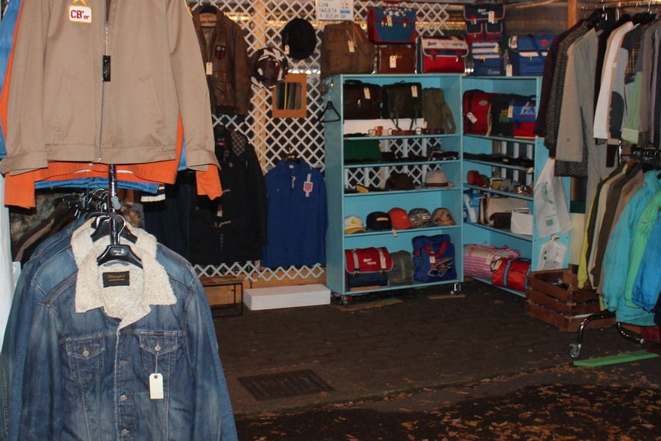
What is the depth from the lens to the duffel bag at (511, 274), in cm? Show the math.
Edges: (491, 273), (529, 273)
Physical size across the view: about 32.0 cm
Size in the image = 529 - 491 = 38 px
Focal length: about 770 px
Depth = focal length * physical size / size in the image = 770 * 32.0 / 38 = 648.4 cm
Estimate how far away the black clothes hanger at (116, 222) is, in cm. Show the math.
Edges: (110, 165), (138, 267)
Physical size across the view: about 35.5 cm
Size in the image = sqrt((138 - 110)^2 + (267 - 165)^2) = 106 px
Depth = focal length * physical size / size in the image = 770 * 35.5 / 106 = 257.9 cm
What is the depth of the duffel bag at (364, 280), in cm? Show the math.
Edges: (345, 281), (388, 280)
Physical size across the view: about 36.4 cm
Size in the image = sqrt((388 - 345)^2 + (281 - 280)^2) = 43 px
Depth = focal length * physical size / size in the image = 770 * 36.4 / 43 = 651.8 cm
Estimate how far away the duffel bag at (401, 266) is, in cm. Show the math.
Edges: (401, 250), (401, 285)
Physical size across the view: about 30.7 cm
Size in the image = 285 - 250 = 35 px
Depth = focal length * physical size / size in the image = 770 * 30.7 / 35 = 675.4 cm
